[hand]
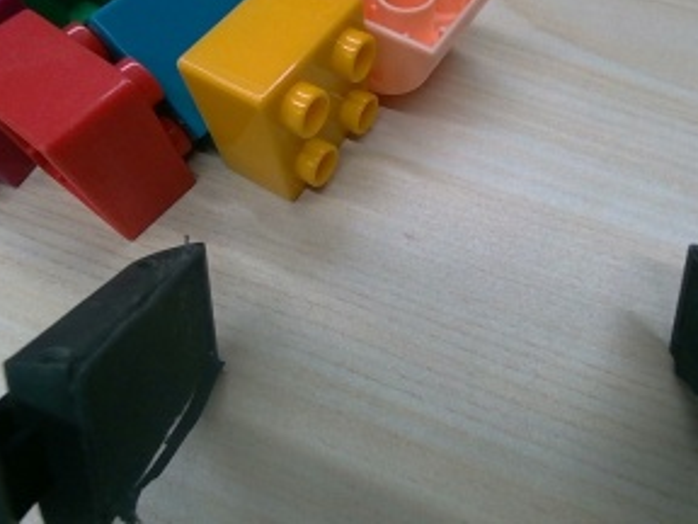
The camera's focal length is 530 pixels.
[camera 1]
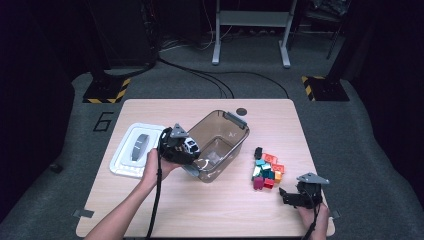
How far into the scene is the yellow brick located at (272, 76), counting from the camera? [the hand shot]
89 mm
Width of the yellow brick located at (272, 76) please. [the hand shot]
40 mm
